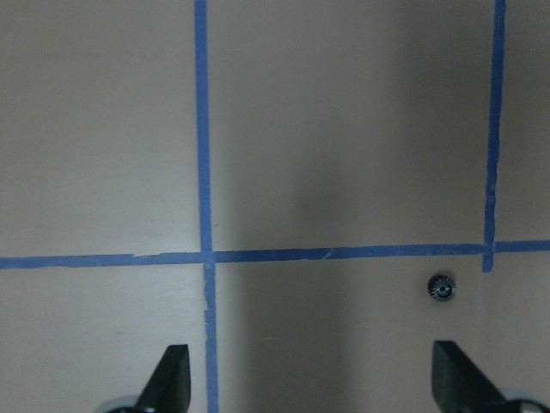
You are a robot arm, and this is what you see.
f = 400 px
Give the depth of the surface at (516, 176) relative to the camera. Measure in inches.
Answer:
about 14.3 inches
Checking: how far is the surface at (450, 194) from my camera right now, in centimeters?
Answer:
about 36.6 centimeters
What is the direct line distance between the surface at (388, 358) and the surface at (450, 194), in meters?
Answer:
about 0.170 meters
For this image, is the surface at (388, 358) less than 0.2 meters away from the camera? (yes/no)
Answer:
no
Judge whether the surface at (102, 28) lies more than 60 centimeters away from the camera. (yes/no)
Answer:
no
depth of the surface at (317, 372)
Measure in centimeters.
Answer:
about 39.4 centimeters
